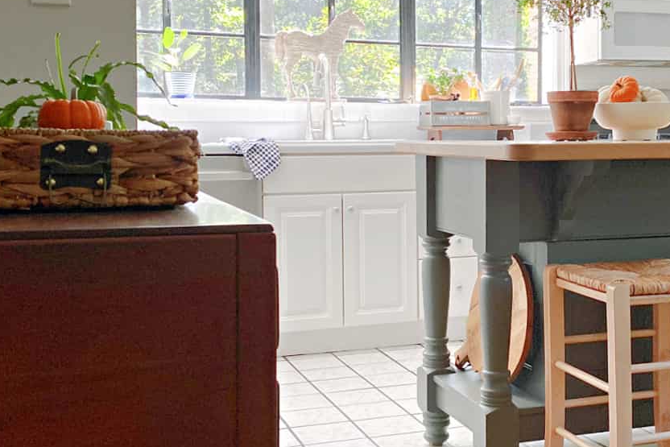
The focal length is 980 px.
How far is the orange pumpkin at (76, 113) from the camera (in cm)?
123.5
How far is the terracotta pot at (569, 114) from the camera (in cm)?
273.2
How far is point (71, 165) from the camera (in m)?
1.127
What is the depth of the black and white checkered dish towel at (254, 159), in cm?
416.0
